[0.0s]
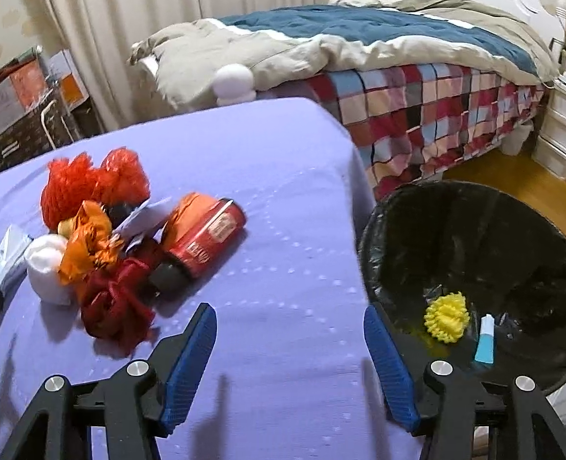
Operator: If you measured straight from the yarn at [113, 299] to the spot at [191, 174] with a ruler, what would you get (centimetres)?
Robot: 14.7 centimetres
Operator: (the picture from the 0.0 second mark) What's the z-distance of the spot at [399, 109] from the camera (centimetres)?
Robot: 61.0 centimetres
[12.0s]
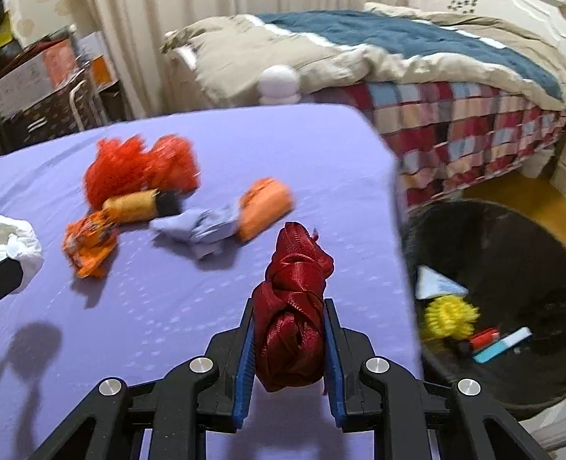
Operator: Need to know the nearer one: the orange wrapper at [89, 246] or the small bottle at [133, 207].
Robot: The orange wrapper
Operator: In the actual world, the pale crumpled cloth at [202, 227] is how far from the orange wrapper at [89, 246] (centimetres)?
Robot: 8.4 centimetres
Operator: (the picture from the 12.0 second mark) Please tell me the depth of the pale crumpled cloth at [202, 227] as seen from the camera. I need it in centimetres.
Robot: 19.1 centimetres
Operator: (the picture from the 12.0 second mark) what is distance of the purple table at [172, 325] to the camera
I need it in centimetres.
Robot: 16.4 centimetres
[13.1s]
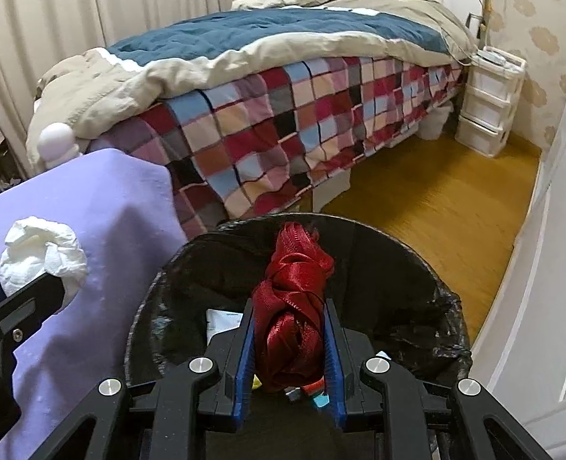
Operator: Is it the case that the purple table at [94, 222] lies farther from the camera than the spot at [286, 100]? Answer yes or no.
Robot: No
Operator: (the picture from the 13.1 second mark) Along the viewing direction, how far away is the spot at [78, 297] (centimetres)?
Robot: 17.1 centimetres
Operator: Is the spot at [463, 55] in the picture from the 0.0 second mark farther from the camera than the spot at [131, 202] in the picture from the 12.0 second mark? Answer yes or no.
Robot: Yes
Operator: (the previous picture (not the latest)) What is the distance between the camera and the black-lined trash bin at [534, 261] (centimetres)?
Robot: 29.4 centimetres
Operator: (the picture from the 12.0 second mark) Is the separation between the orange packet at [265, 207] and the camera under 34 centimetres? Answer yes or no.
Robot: Yes
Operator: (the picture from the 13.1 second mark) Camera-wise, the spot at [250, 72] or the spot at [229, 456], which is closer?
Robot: The spot at [229, 456]
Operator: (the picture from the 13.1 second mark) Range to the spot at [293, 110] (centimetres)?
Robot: 64.4 centimetres
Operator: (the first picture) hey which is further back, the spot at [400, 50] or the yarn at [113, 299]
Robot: The spot at [400, 50]
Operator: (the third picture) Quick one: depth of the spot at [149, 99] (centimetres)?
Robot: 41.2 centimetres
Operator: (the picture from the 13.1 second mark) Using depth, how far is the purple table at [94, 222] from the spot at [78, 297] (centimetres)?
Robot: 7.5 centimetres
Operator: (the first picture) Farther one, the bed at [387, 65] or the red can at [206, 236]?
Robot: The bed
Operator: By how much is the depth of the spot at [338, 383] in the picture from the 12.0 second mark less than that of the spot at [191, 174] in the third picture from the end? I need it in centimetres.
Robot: 18.7 centimetres
